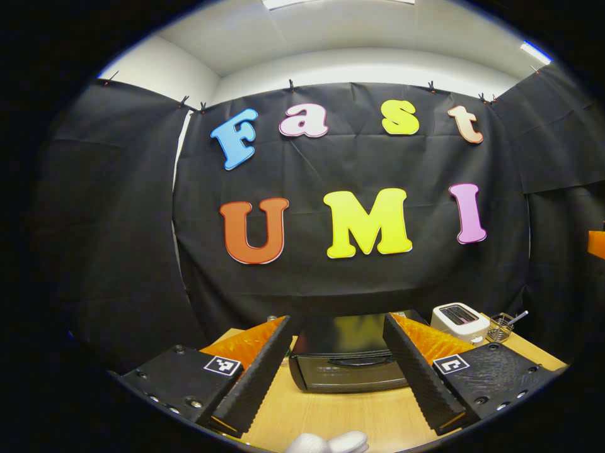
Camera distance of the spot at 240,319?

778 millimeters

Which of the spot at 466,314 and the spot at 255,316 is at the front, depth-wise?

the spot at 466,314

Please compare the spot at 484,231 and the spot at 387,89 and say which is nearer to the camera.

the spot at 484,231

